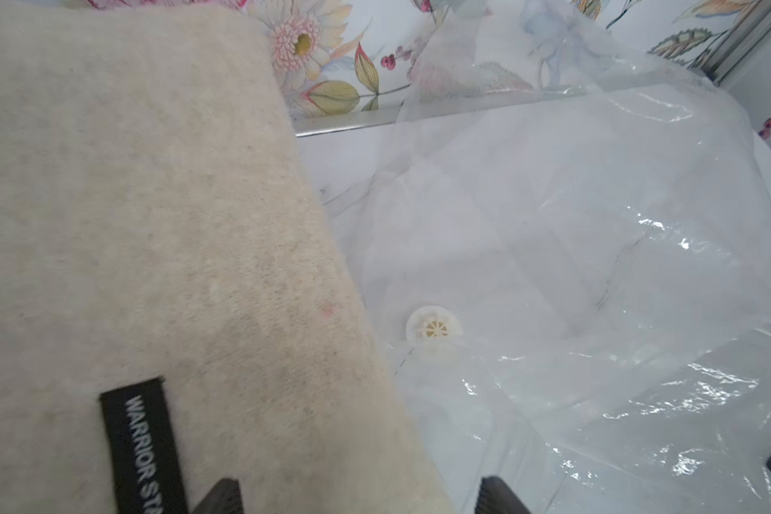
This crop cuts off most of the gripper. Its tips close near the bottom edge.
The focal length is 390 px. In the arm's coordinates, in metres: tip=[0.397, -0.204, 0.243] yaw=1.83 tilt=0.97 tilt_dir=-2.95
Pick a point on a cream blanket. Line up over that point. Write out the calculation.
Cream blanket: pixel (53, 232)
Where the gripper would land: (351, 504)
Error right in the image ≈ -0.120 m
Error up in the image ≈ 0.088 m
Image right, in the arm's axes = (cos(yaw), sin(yaw)) = (cos(1.83), sin(1.83)) = (-0.256, 0.967)
Image up, in the arm's axes = (-sin(yaw), cos(yaw)) = (-0.967, -0.256)
Move = error right × image right + error up × image up = -0.120 × (-0.256, 0.967) + 0.088 × (-0.967, -0.256) = (-0.054, -0.139) m
Target = tip + move = (0.397, -0.204) + (-0.054, -0.139) = (0.343, -0.343) m
Distance to move = √((-0.054)² + (-0.139)²) = 0.149 m
Lined up before the move (within 0.02 m)? 0.149 ≥ 0.02, so no
